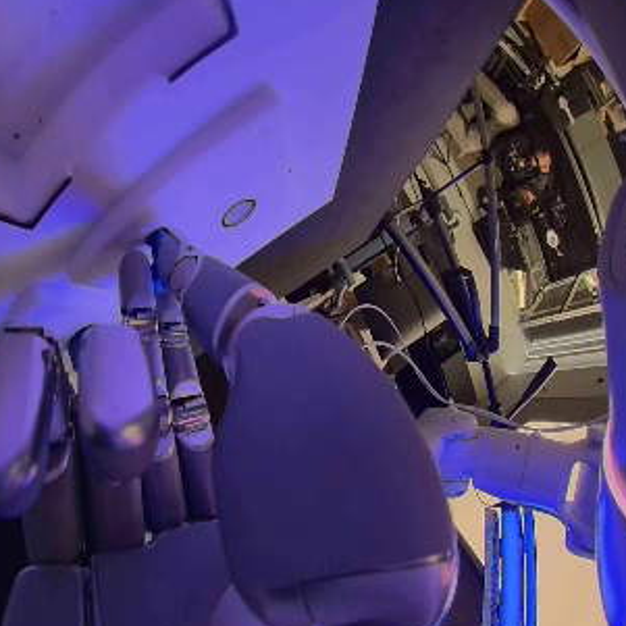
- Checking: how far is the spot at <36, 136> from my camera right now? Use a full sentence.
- The depth of the spot at <36, 136> is 3.5 centimetres.
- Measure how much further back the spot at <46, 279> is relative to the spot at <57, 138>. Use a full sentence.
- The extra depth of the spot at <46, 279> over the spot at <57, 138> is 4.7 centimetres.
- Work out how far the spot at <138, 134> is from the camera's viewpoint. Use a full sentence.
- The z-distance from the camera to the spot at <138, 134> is 7.4 centimetres.
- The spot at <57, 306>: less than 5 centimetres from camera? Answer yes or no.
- no
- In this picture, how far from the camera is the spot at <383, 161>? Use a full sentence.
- The spot at <383, 161> is at a depth of 26.4 centimetres.
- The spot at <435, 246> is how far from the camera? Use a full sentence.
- In camera coordinates, the spot at <435, 246> has a depth of 75.9 centimetres.
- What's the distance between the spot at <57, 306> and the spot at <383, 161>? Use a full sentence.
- The spot at <57, 306> and the spot at <383, 161> sit about 28.2 centimetres from each other.
